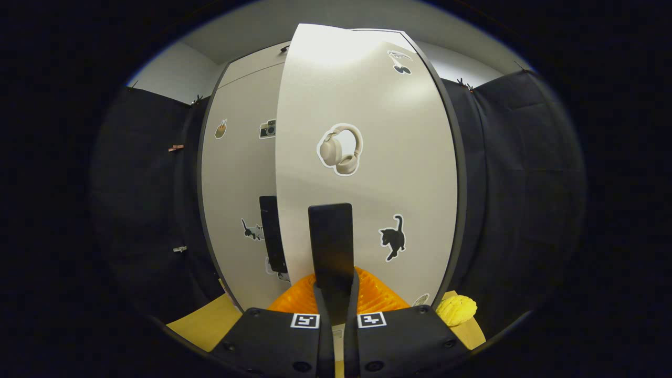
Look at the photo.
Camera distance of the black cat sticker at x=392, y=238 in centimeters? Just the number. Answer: 14.3
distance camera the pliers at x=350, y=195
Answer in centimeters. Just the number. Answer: Pliers not visible.
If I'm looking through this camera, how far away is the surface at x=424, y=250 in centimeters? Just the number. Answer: 15.4
